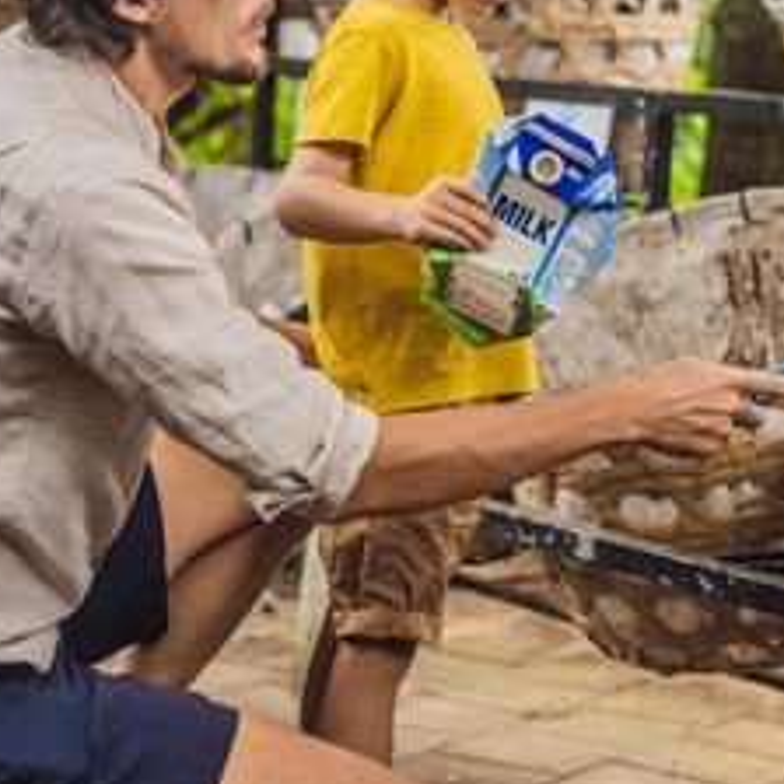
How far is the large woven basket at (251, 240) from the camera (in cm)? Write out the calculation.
Edges: (228, 165), (273, 314)
Physical span ≈ 36.1 cm
Span in the image = √((273 - 228)² + (314 - 165)²) = 156 px
Focal length ≈ 2410 px
Distance from the camera = focal length · physical span / span in the image = 2410 · 36.1 / 156 = 557.7 cm
